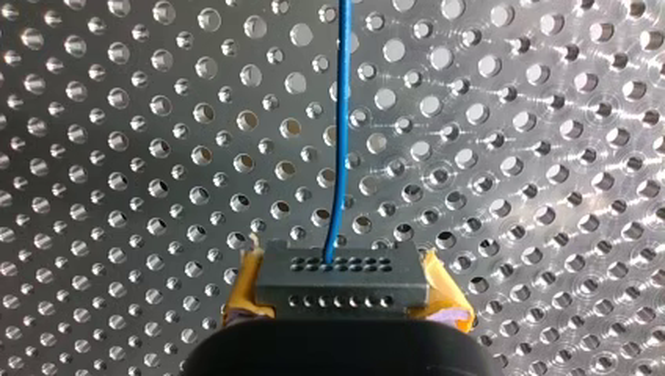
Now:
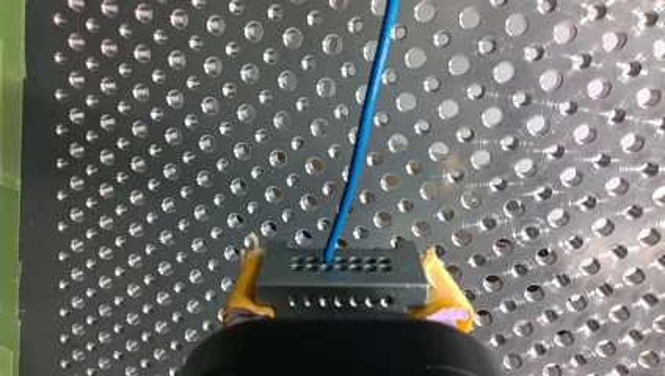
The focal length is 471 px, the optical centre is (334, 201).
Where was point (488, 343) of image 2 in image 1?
hidden
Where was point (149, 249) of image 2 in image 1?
[21, 220]
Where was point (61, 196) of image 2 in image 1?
out of view
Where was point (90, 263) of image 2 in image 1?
out of view
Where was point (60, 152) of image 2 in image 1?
out of view
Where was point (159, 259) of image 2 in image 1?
[33, 231]
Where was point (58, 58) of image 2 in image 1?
out of view
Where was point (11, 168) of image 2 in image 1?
out of view
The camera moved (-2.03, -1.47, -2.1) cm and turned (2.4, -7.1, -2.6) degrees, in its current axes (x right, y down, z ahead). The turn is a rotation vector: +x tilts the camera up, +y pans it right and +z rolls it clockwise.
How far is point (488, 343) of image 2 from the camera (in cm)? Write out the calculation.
Same point in image 1: hidden, so can't triangulate
Estimated depth ≈ 24.8 cm
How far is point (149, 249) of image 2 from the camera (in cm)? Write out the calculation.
Same point in image 1: (21, 220)
Lens distortion: small
With the camera's turn undone = (21, 220) rotated by (-2.4, 7.1, 2.6) degrees = (98, 226)
Disparity in x = 98 − 149 = -51 px
Pixels from centre = 98 − 334 = -236 px
Depth = (focal length × move right − pixels from centre × move ahead) / disparity = (471 × (-2.03) − (-236) × (-2.1)) / (-51) = (-956.13 − 495.6) / (-51) = -1451.73 / (-51) = 28.5 cm
